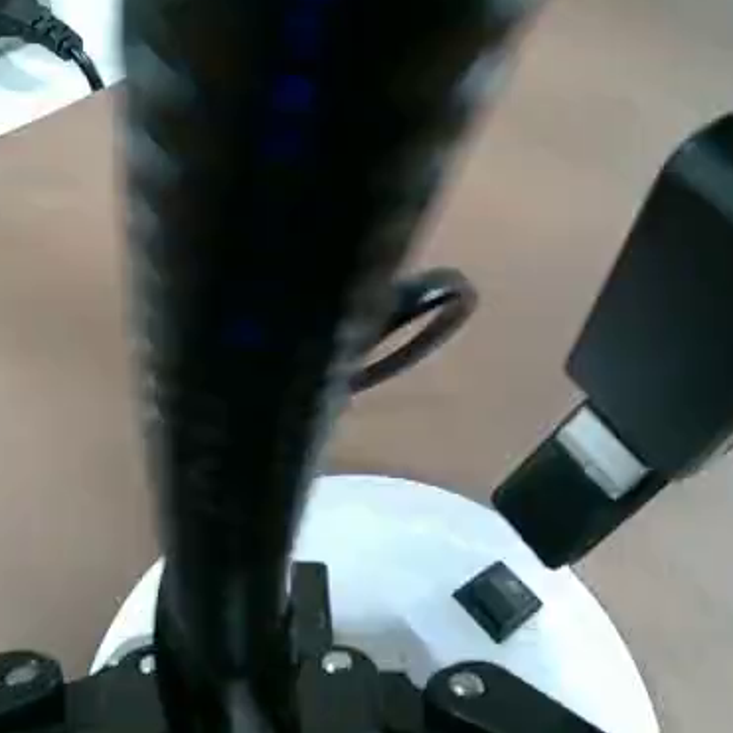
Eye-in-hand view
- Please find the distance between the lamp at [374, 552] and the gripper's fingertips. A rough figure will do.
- Estimated at 6 cm.
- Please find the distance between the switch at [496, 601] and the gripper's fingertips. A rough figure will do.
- Estimated at 7 cm.
